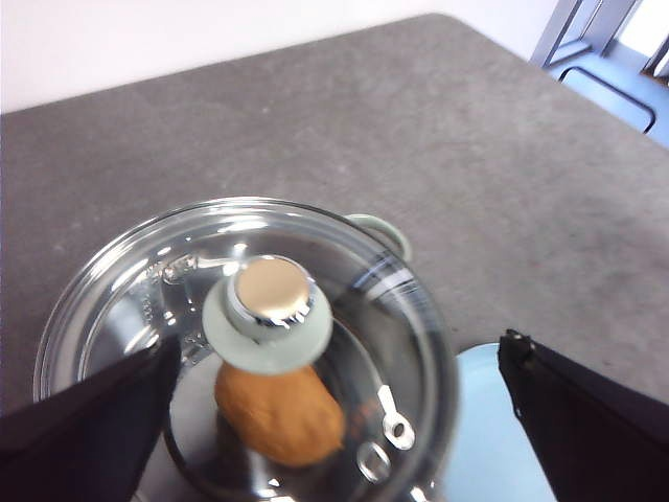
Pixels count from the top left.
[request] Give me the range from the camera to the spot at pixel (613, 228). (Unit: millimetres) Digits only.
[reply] 642
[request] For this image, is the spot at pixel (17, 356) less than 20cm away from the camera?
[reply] no
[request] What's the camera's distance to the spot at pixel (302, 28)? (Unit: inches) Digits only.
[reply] 32.1
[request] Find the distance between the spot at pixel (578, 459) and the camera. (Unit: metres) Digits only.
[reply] 0.098
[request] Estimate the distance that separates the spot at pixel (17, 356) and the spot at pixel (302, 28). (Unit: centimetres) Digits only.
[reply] 66.2
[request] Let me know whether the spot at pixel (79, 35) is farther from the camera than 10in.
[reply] yes
